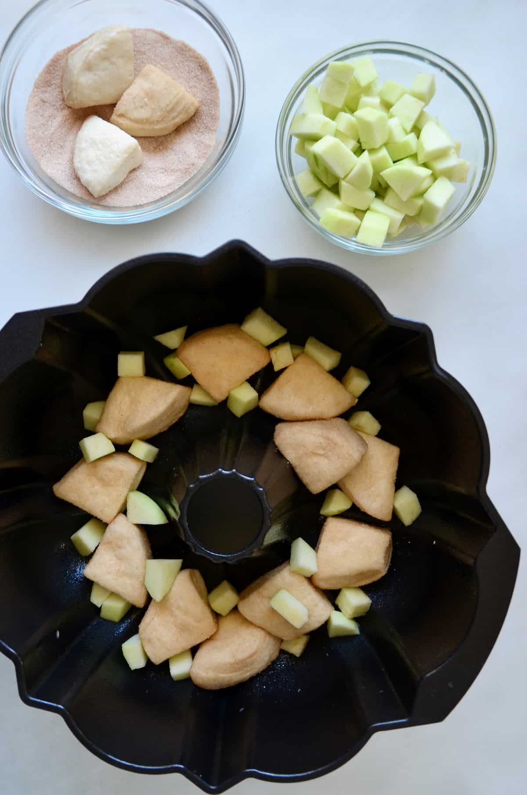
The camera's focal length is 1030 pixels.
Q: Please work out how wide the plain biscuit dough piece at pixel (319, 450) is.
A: 0.044 m
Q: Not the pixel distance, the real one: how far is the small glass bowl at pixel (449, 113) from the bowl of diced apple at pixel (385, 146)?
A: 0.058 m
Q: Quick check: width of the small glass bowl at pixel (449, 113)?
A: 0.113 m
